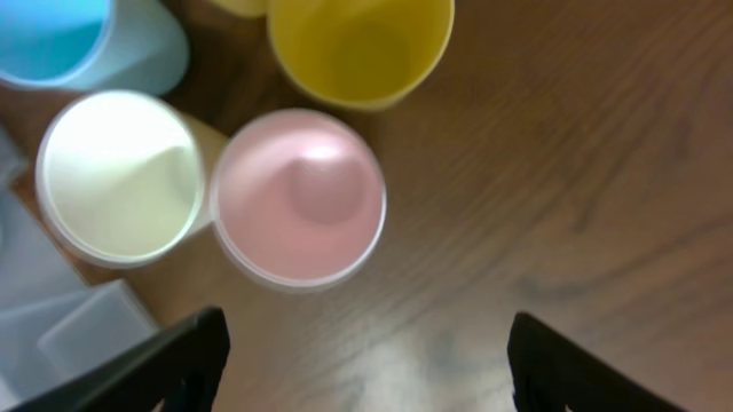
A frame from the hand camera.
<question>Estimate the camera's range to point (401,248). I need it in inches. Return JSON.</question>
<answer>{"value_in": 9.5}</answer>
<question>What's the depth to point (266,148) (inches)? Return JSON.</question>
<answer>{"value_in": 6.7}</answer>
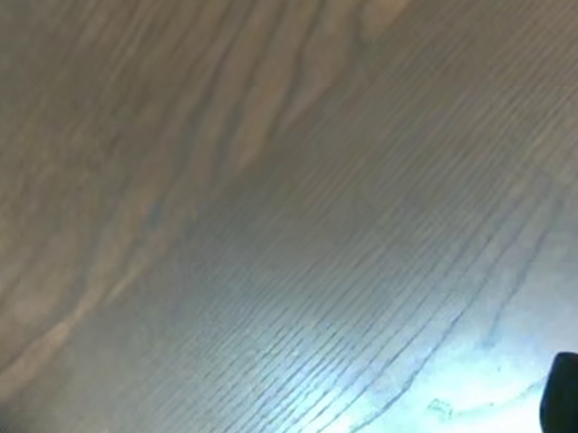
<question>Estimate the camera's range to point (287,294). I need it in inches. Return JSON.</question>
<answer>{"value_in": 14.2}</answer>
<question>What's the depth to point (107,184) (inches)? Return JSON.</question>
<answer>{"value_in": 13.8}</answer>
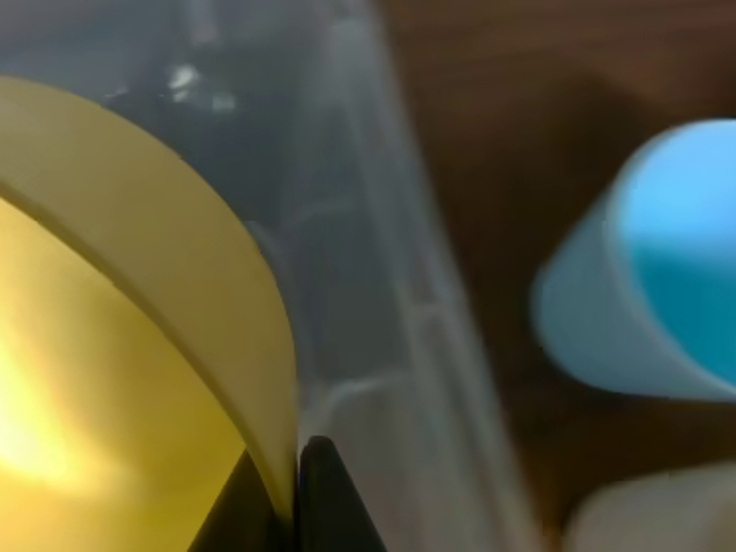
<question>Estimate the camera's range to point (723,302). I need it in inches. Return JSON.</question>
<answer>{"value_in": 8.8}</answer>
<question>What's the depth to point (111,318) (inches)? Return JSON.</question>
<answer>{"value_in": 4.6}</answer>
